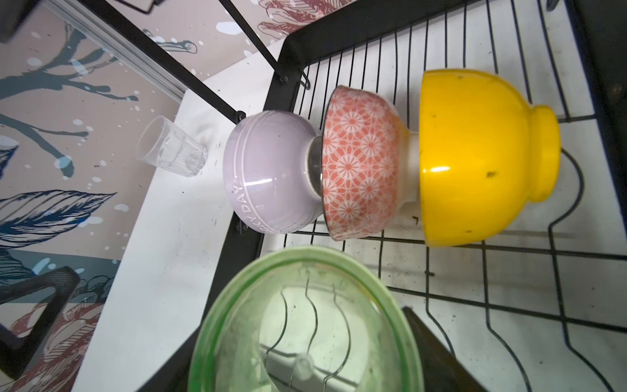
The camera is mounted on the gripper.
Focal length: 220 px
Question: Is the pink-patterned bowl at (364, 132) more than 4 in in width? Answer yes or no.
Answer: no

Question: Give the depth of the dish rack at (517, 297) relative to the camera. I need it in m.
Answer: Looks like 0.153 m.

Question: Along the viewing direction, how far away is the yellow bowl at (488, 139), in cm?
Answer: Around 10.3 cm.

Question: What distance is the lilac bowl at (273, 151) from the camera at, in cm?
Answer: Looks like 16.9 cm.

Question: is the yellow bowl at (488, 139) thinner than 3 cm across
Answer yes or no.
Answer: no

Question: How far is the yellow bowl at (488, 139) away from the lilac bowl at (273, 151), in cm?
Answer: I get 13.1 cm.

